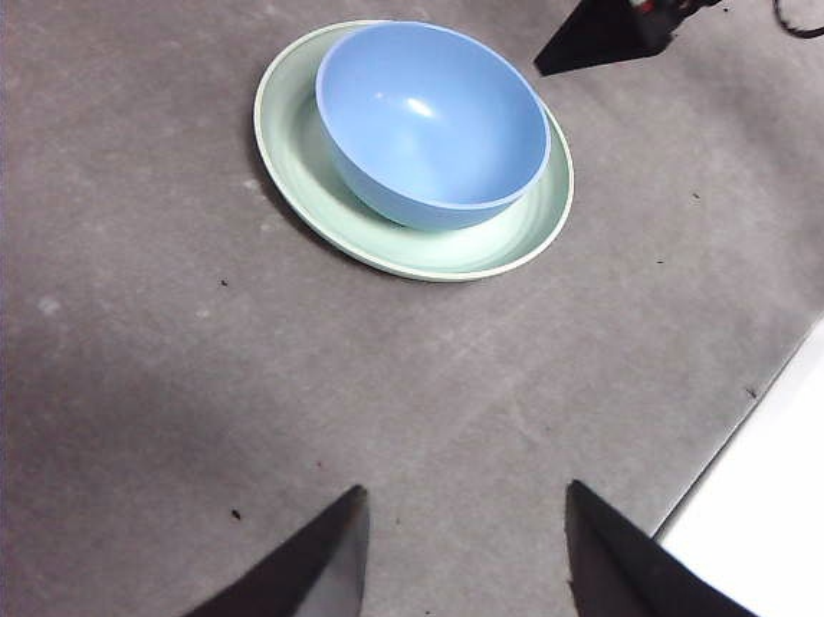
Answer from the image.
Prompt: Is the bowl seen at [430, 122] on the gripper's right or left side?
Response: left

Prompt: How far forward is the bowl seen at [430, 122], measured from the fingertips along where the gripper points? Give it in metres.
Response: around 0.354 m

